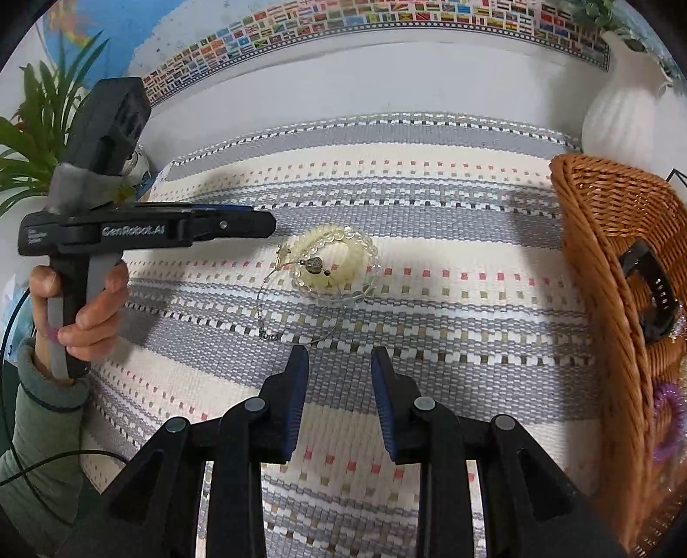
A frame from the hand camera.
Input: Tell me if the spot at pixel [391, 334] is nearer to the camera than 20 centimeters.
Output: yes
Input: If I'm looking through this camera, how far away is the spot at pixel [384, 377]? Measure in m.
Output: about 0.093 meters
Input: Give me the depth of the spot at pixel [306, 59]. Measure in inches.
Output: about 9.1 inches
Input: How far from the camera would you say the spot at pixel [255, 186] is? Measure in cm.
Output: about 26.7 centimeters
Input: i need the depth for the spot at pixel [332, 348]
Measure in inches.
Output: about 6.2 inches
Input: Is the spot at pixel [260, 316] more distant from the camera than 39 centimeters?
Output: no
